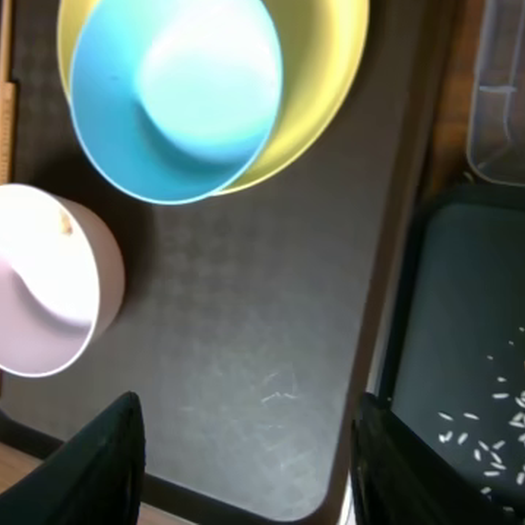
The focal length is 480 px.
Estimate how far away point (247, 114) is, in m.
0.270
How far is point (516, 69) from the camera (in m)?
0.227
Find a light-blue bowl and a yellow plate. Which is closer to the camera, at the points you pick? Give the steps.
Light-blue bowl: pixel (176, 66), depth: about 28.1 cm
Yellow plate: pixel (322, 25), depth: about 24.9 cm
Depths: 24.9 < 28.1
Closer: yellow plate
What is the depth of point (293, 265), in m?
0.279
